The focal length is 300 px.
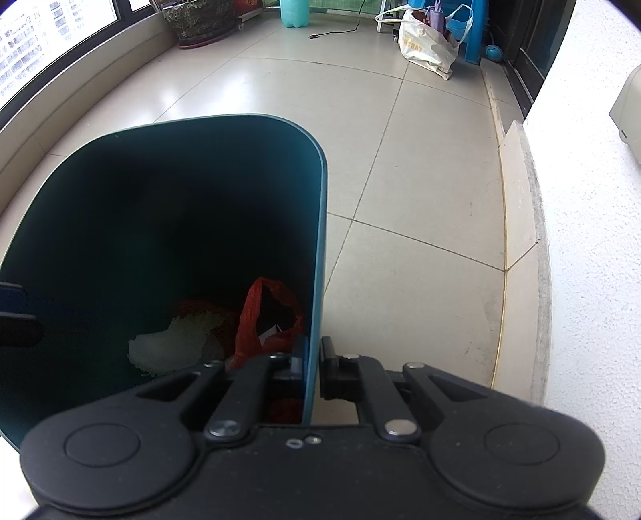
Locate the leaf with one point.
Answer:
[168, 348]

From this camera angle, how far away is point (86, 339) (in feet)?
0.649

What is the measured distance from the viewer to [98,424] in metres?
0.044

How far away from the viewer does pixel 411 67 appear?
2.448 ft

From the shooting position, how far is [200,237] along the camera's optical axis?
0.814ft

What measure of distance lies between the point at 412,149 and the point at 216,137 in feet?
1.653

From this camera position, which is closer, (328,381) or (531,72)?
(328,381)

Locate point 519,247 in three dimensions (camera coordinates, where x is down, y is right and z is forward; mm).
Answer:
(-41, 318, 391)

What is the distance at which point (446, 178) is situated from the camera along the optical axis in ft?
1.701

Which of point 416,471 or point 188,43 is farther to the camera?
point 188,43

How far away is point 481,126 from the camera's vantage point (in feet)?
2.002

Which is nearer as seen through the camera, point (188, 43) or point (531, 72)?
point (531, 72)

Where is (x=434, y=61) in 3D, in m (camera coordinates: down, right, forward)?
(-0.660, 0.356, 0.691)

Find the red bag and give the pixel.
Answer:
[264, 312]

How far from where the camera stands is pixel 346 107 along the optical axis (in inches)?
24.40

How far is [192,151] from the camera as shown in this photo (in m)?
0.168

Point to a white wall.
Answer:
(593,240)

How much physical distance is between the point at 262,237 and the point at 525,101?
0.873 meters

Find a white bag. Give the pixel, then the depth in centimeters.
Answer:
[426, 44], 65.8 centimeters

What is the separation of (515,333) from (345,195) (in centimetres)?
35.0

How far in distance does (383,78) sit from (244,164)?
75.2 cm
